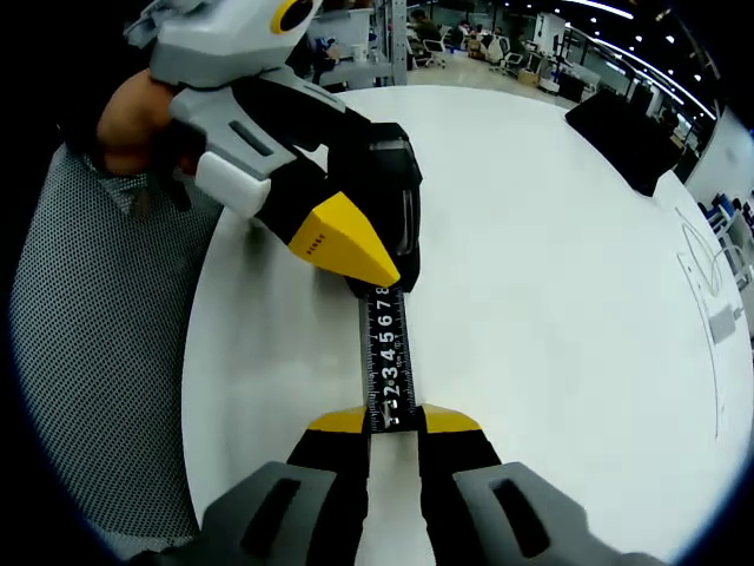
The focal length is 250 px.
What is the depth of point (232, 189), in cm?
7.9
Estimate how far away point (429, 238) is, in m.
0.177
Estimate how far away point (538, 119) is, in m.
0.303
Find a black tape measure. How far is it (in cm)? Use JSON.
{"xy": [391, 401], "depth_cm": 11.5}
